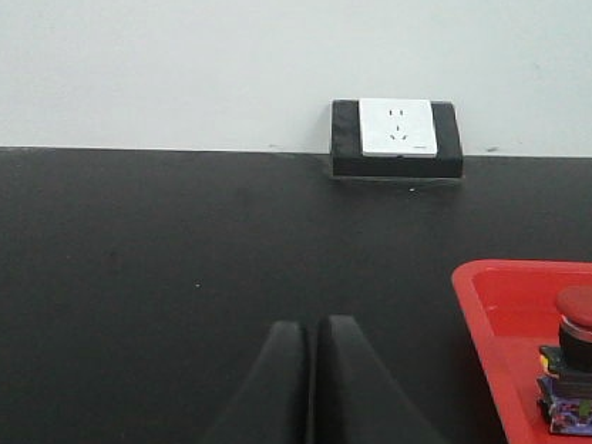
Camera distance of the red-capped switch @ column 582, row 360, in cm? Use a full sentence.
The red-capped switch @ column 582, row 360 appears at a camera distance of 37.1 centimetres.

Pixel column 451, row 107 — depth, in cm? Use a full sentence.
The picture puts pixel column 451, row 107 at a depth of 83.4 centimetres.

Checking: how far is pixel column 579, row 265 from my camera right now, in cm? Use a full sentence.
Measured from the camera, pixel column 579, row 265 is 51.4 centimetres away.

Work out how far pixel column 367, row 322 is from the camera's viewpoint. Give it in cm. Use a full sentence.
In camera coordinates, pixel column 367, row 322 has a depth of 49.8 centimetres.

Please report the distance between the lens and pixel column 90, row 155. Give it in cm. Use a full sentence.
Seen from the camera, pixel column 90, row 155 lies at a depth of 84.8 centimetres.

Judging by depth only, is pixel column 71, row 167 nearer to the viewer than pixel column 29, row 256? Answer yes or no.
No.

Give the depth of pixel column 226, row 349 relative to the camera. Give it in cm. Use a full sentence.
Looking through the camera, pixel column 226, row 349 is about 46.9 centimetres away.

